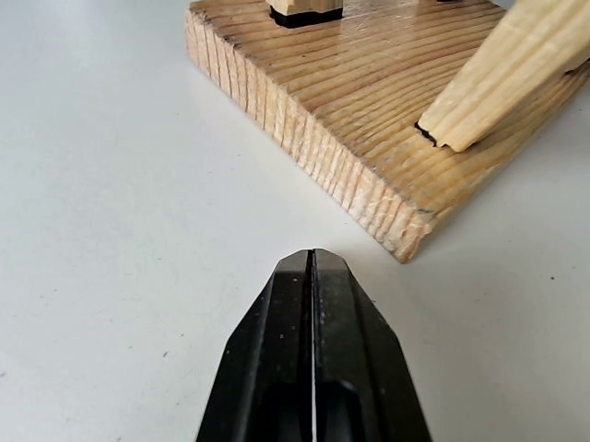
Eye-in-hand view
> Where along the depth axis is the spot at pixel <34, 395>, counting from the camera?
Estimated at 76 millimetres.
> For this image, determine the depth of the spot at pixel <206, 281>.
Maybe 99 millimetres.
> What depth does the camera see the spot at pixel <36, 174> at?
It's roughly 110 millimetres from the lens.
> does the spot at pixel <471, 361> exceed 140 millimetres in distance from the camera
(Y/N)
N
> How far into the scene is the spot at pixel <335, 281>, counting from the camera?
Maybe 75 millimetres.
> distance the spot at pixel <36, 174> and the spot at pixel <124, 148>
The distance is about 33 millimetres.
